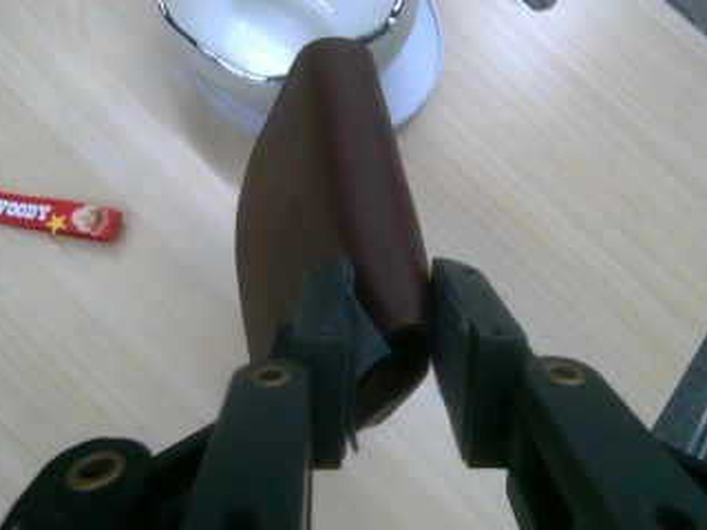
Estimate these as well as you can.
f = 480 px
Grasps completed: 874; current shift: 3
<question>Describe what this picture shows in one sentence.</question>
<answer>A dark two-fingered gripper is at a brown leather-like object over a light wood-grain table, with a white bowl on a saucer behind it and a red strap with lettering to the left.</answer>
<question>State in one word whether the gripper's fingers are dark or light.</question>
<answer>Dark</answer>
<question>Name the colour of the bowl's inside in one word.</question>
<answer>White</answer>
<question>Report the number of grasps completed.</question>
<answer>874 grasps</answer>
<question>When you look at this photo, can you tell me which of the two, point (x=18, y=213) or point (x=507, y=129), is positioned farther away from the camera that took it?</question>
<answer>Point (x=507, y=129).</answer>
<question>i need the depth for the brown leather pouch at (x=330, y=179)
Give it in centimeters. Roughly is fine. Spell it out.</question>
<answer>Ten centimetres.</answer>
